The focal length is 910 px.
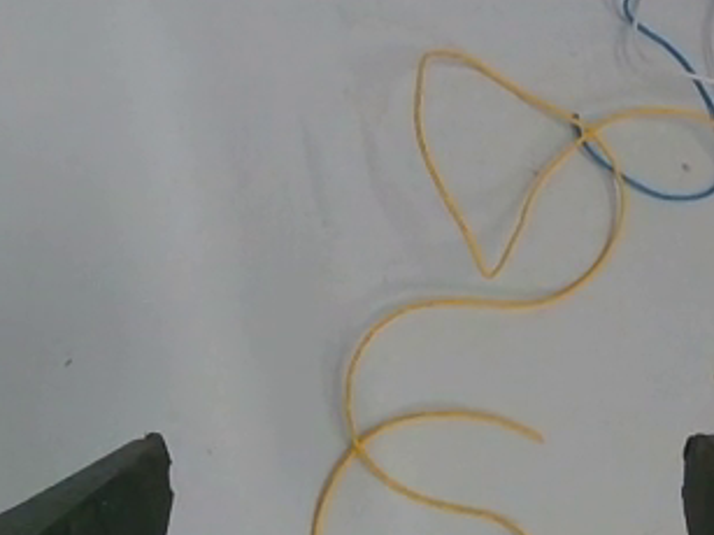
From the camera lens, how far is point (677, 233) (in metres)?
0.38

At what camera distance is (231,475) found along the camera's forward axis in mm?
318

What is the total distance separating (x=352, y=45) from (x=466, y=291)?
0.10 meters

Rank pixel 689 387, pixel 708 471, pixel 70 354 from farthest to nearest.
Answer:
pixel 689 387
pixel 70 354
pixel 708 471

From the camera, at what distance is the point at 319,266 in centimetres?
33.9

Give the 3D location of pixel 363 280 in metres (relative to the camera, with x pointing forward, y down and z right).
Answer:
(0.341, 0.005, 0.003)

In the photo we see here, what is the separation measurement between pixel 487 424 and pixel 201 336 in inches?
4.39

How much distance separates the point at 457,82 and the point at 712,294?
0.14m

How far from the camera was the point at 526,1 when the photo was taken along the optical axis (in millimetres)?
378

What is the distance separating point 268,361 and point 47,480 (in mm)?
83

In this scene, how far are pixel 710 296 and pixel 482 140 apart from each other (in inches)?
4.63

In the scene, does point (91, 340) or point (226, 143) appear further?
point (226, 143)

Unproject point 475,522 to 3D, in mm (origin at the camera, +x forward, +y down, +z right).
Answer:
(334, 96, 45)

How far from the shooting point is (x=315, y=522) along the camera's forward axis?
0.32 m

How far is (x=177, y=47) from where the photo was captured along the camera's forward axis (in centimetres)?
34.2

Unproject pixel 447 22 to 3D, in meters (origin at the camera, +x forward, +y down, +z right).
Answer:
(0.368, -0.097, 0.037)

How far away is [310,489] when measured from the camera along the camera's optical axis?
32.3 cm

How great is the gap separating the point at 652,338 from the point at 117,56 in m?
0.23

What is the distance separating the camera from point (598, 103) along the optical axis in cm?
37.7

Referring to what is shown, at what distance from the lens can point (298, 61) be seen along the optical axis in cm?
35.1

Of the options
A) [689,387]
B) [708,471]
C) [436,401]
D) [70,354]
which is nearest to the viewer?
[708,471]

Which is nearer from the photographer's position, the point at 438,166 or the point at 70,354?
the point at 70,354

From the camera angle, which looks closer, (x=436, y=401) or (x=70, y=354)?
(x=70, y=354)
